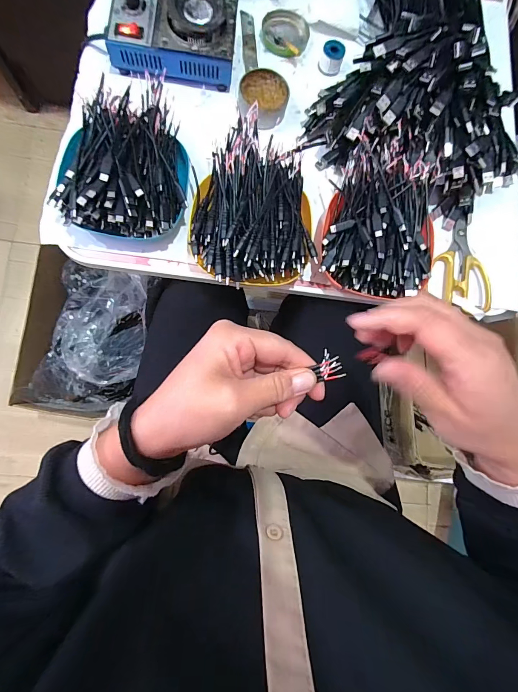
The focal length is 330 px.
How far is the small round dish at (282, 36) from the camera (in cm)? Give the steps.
Opposite edges: (285, 9), (285, 58)
True size ≈ 6.8 cm
Size in the image = 58 − 9 = 49 px
Distance = focal length × true size / size in the image = 330 × 6.8 / 49 = 45.8 cm
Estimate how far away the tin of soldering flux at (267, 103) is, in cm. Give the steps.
Opposite edges: (263, 68), (263, 130)
True size ≈ 8.0 cm
Size in the image = 130 − 68 = 62 px
Distance = focal length × true size / size in the image = 330 × 8.0 / 62 = 42.6 cm
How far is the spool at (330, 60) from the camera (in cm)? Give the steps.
Opposite edges: (337, 39), (326, 75)
True size ≈ 5.1 cm
Size in the image = √((337 − 326)² + (75 − 39)²) = 38 px
Distance = focal length × true size / size in the image = 330 × 5.1 / 38 = 44.3 cm
